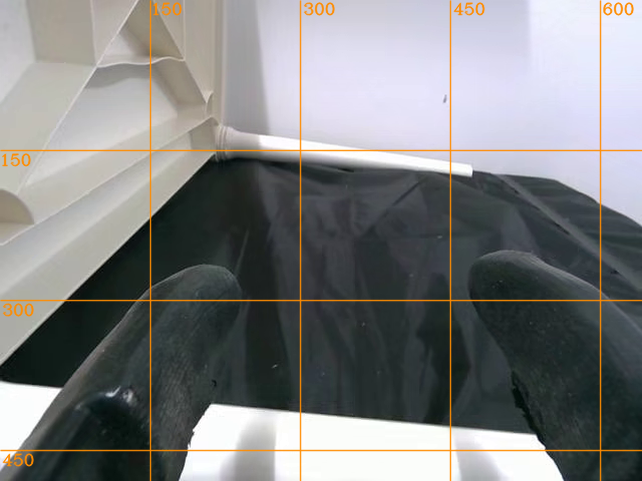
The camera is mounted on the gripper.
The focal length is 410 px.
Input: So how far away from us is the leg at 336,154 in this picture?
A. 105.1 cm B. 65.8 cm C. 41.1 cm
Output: B
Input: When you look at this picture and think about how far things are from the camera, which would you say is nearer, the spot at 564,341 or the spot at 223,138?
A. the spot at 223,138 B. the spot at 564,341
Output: B
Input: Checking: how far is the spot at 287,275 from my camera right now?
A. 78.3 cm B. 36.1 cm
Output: B
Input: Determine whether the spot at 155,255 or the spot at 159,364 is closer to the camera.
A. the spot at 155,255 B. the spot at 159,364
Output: B
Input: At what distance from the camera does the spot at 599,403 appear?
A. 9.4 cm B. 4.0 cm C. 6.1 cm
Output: C
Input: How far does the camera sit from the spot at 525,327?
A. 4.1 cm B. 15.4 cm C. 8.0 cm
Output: C
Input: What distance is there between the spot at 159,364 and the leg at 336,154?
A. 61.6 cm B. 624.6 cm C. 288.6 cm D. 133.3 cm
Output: A
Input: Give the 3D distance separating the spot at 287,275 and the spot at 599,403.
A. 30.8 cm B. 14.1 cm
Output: A
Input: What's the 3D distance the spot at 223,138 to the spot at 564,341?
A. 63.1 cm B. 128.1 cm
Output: A
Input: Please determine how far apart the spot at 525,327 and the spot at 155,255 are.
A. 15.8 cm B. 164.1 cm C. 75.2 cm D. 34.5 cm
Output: D
